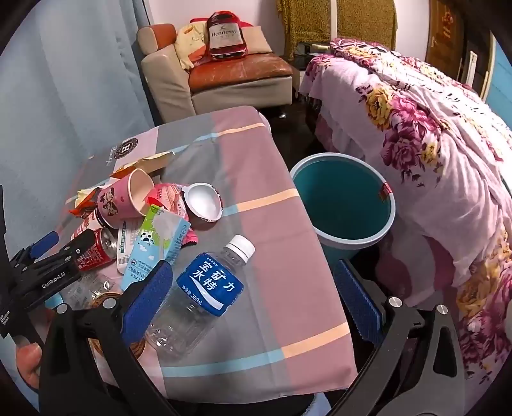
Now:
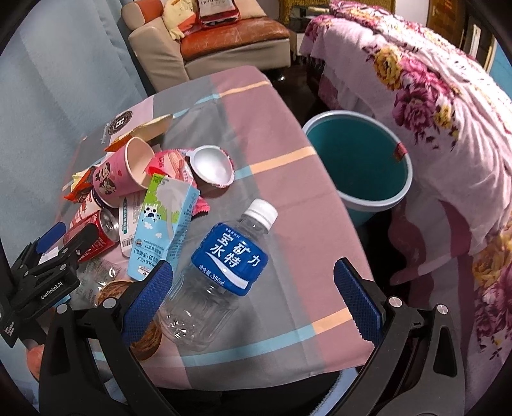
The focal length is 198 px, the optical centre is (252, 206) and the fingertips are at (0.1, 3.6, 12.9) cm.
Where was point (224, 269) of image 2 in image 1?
[203, 291]
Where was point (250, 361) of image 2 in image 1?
[222, 377]
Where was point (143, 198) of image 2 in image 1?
[140, 224]
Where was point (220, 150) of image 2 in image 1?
[212, 188]
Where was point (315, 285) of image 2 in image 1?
[286, 314]
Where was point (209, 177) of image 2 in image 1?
[199, 211]
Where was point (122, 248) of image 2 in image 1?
[117, 265]
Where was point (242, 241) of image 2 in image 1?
[220, 269]
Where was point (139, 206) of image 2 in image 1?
[137, 231]
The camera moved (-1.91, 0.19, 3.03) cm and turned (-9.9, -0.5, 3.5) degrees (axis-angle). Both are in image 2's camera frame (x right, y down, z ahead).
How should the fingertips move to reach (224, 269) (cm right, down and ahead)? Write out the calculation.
In image 1: (203, 291)
Lens distortion: too large to triangulate
Estimated depth ~ 15.2 cm
Right of the camera ~ -2.3 cm
Down from the camera ~ 5.1 cm
From the fingertips = (right, down, depth) - fingertips = (-2.3, 5.1, 15.2) - (0.1, 3.6, 12.9) = (-2.4, 1.5, 2.3) cm
Would closing now pinch that exact spot? no
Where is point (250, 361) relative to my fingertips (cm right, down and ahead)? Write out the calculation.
In image 1: (222, 377)
Lens distortion: too large to triangulate
Estimated depth ~ 16.3 cm
Right of the camera ~ -0.3 cm
Down from the camera ~ 16.6 cm
From the fingertips = (right, down, depth) - fingertips = (-0.3, 16.6, 16.3) - (0.1, 3.6, 12.9) = (-0.4, 13.0, 3.4) cm
Would closing now pinch that exact spot? no
